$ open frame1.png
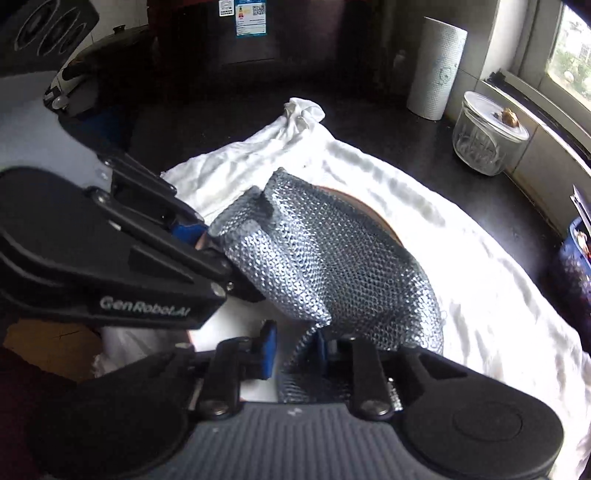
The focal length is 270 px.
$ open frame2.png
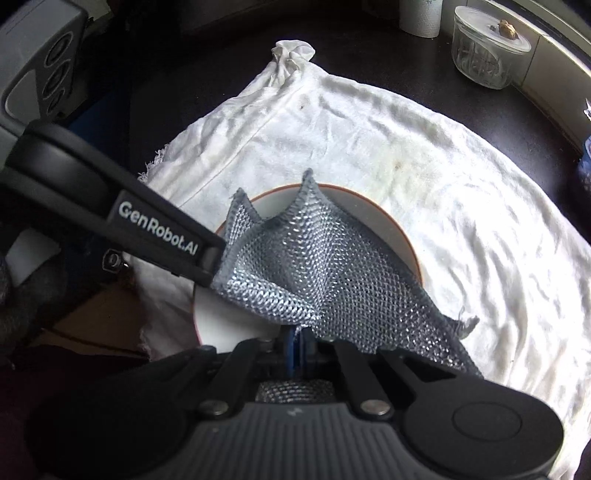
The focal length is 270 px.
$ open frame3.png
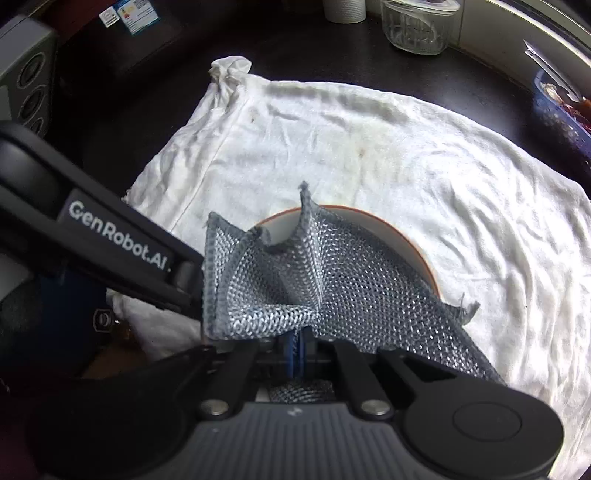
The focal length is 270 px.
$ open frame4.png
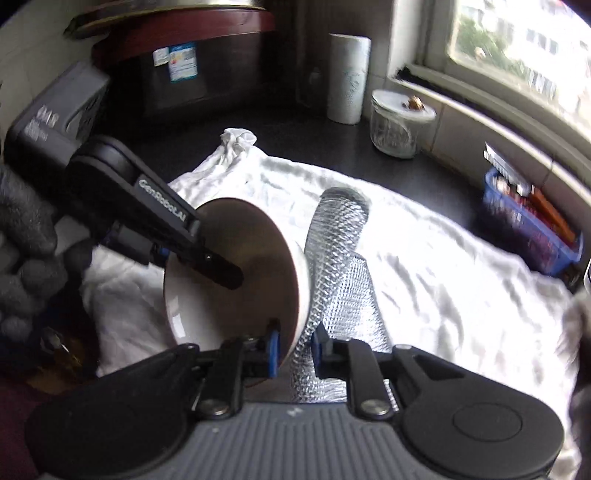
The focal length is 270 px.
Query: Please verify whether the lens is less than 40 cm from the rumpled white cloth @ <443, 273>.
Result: yes
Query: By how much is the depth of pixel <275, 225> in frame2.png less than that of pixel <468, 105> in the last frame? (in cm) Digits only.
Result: 22.5
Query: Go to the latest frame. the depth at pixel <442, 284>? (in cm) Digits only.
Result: 22.6
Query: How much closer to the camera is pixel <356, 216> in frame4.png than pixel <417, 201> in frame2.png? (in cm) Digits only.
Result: 5.6
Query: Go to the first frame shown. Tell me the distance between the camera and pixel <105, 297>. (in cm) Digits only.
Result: 6.2
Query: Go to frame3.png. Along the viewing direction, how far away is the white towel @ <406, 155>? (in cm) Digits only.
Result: 20.5
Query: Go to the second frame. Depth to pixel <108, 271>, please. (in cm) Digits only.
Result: 86.4
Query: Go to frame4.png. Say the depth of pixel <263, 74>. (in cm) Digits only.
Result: 45.8
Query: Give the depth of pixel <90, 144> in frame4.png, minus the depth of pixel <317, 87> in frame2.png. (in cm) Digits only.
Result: -15.9
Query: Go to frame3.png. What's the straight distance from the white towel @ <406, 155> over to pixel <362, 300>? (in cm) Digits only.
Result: 15.3
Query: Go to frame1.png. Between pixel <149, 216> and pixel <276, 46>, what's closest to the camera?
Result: pixel <149, 216>
